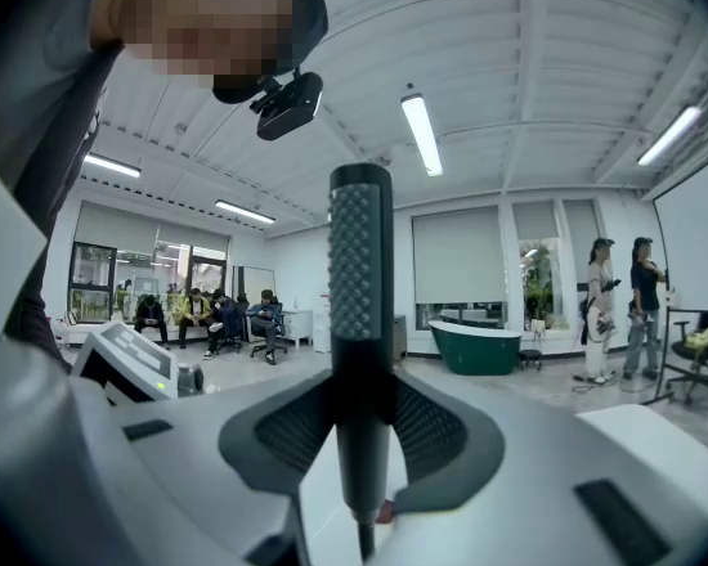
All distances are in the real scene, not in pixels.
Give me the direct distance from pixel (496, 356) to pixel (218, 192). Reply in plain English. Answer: Measured in 3D, the distance from pixel (496, 356) to pixel (218, 192) is 4.90 m.
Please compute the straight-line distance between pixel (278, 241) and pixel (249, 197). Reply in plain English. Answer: In the real scene, pixel (278, 241) and pixel (249, 197) are separated by 2.07 m, point to point.
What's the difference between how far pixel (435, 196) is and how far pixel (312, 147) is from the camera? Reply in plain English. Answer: The camera's distance to pixel (435, 196) is greater than its distance to pixel (312, 147) by 0.84 m.
